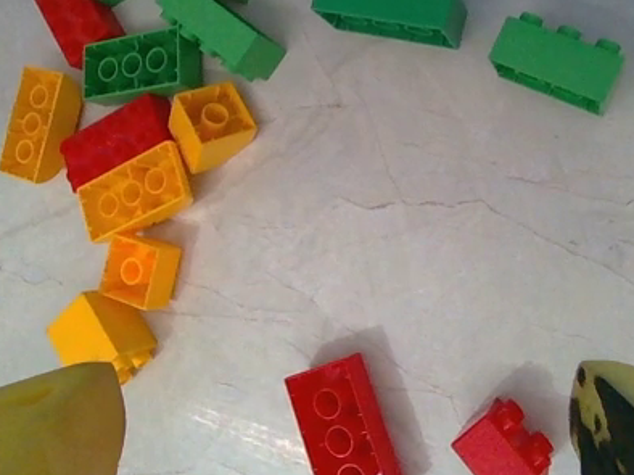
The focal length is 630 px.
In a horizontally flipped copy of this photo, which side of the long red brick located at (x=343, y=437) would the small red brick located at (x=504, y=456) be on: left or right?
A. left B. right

A

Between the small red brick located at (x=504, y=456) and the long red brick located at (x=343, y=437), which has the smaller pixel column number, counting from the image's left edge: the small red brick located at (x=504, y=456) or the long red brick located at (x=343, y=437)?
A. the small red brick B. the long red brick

B

